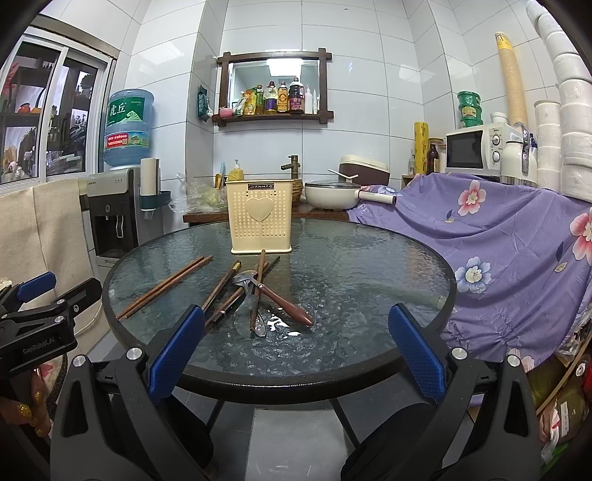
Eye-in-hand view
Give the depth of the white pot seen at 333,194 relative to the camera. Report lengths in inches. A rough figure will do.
40 in.
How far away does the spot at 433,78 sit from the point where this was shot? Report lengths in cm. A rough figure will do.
105 cm.
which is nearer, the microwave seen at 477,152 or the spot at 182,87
The microwave seen at 477,152.
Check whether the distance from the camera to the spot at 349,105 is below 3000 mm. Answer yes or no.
Yes.
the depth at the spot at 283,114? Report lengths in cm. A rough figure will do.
124 cm.
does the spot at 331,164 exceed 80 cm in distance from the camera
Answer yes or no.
Yes.
